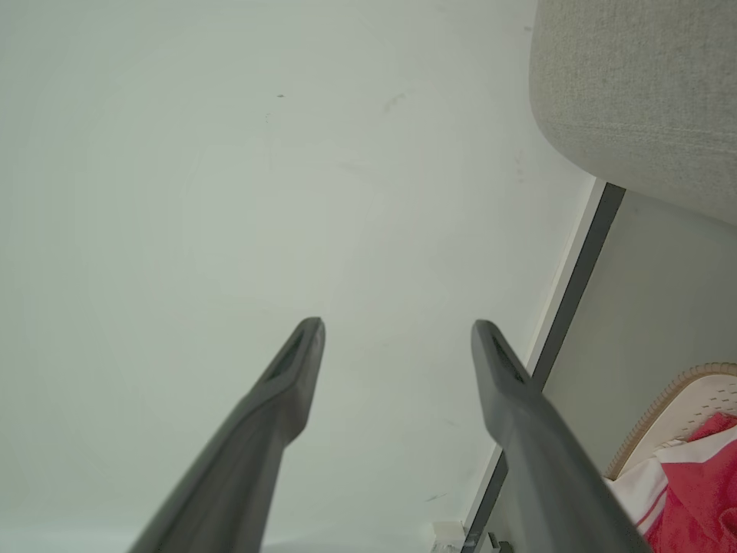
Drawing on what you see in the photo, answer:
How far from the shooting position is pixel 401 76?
0.564 metres

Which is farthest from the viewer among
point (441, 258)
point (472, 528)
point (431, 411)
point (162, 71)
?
point (472, 528)

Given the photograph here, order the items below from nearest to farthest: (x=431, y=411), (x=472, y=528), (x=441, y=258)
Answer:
(x=441, y=258)
(x=431, y=411)
(x=472, y=528)

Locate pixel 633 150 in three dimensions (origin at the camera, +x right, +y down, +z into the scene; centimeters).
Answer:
(17.6, -8.5, 23.8)

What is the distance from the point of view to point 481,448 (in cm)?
87.9

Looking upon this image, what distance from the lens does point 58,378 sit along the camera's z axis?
74.5 cm

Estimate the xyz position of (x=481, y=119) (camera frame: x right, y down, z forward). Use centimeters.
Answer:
(17.7, -24.6, 59.0)

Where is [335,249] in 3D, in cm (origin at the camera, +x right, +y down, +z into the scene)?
(-5.9, -4.7, 66.6)

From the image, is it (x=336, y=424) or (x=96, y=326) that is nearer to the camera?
(x=96, y=326)

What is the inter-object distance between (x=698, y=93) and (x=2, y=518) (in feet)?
4.826

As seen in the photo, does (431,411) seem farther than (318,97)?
Yes

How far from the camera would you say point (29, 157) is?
0.589 meters

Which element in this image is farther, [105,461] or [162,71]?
[105,461]

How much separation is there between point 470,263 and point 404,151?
230 millimetres

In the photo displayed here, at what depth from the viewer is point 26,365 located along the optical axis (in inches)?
28.78

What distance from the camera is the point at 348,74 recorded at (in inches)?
22.14

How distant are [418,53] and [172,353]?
26.54 inches

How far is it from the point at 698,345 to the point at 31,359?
3.692 ft

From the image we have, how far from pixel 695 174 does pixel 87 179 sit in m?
0.744

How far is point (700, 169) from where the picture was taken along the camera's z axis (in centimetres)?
19.0

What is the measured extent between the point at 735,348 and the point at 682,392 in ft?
0.522

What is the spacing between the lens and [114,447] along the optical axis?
0.825 meters

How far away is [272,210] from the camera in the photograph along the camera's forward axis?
0.636 meters
